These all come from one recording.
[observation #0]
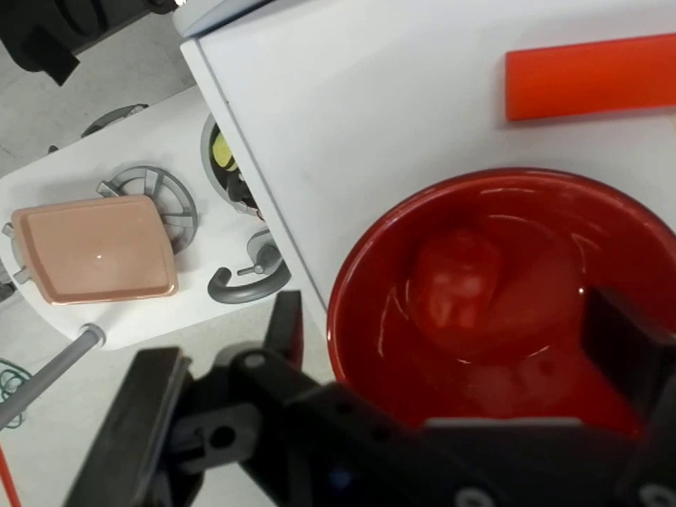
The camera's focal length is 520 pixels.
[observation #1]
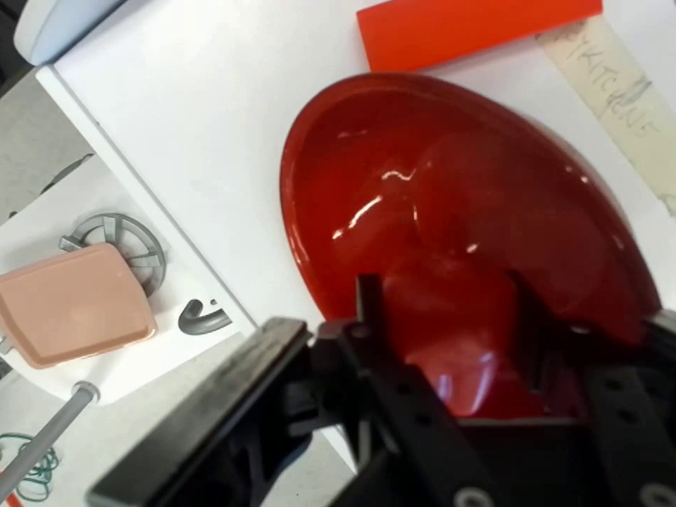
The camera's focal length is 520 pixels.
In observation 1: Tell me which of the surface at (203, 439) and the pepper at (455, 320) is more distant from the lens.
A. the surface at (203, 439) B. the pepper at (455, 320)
B.
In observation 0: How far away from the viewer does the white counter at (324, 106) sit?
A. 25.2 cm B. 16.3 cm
A.
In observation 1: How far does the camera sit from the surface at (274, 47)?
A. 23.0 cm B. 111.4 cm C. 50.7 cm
A.
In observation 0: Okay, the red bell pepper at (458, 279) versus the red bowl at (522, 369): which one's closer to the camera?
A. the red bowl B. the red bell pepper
B.
